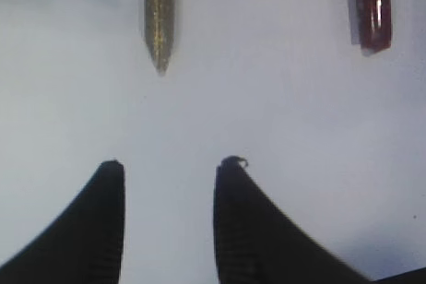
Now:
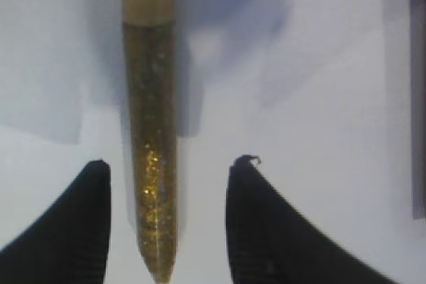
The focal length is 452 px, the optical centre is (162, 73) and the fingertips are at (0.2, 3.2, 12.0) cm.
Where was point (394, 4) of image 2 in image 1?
out of view
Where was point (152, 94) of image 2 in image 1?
out of view
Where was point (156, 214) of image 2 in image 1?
[158, 1]
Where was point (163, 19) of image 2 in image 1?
out of view
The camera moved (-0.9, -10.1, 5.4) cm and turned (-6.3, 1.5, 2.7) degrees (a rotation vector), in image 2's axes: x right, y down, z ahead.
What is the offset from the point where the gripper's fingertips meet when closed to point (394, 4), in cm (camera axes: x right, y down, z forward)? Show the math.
Match in image 1: out of view, so can't triangulate
Estimated depth: about 12.7 cm
Right of the camera = (x - centre x) * depth / focal length = (394 - 162) * 12.7 / 452 = 6.5 cm
Down from the camera = (y - centre y) * depth / focal length = (4 - 73) * 12.7 / 452 = -1.9 cm
From the fingertips = (right, down, depth) - fingertips = (6.5, -1.9, 12.7) - (0.2, 3.2, 12.0) = (6.3, -5.1, 0.7) cm
Between the fingers? no
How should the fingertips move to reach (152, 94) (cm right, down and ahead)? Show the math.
Match in image 1: out of view, so can't triangulate
Estimated depth: about 12.3 cm
Right of the camera = (x - centre x) * depth / focal length = (152 - 162) * 12.3 / 452 = -0.3 cm
Down from the camera = (y - centre y) * depth / focal length = (94 - 73) * 12.3 / 452 = 0.6 cm
From the fingertips = (right, down, depth) - fingertips = (-0.3, 0.6, 12.3) - (0.2, 3.2, 12.0) = (-0.5, -2.6, 0.3) cm
Between the fingers? no
